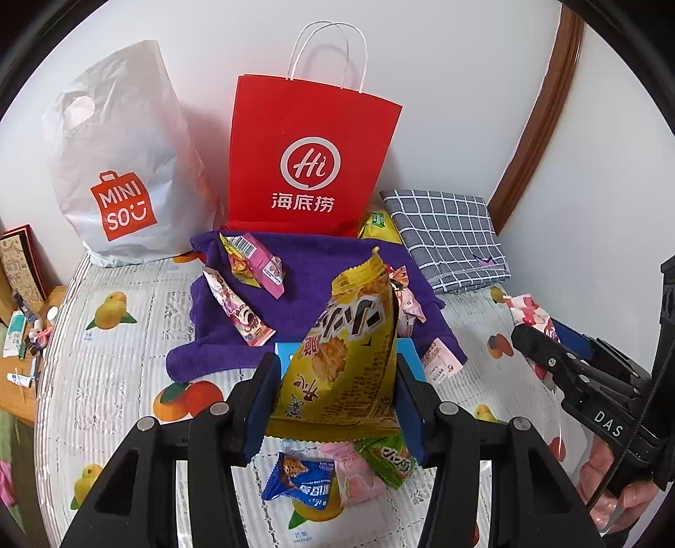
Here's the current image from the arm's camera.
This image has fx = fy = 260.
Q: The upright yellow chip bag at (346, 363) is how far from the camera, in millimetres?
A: 88 millimetres from the camera.
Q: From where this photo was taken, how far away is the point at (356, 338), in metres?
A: Close to 0.087 metres.
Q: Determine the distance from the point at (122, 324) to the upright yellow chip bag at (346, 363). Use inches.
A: Around 12.8 inches.
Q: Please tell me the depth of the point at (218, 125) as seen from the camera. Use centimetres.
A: Somewhere near 33.9 centimetres.
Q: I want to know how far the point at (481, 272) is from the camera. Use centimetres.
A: The point at (481, 272) sits about 49.5 centimetres away.
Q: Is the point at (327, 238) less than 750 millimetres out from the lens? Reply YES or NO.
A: YES
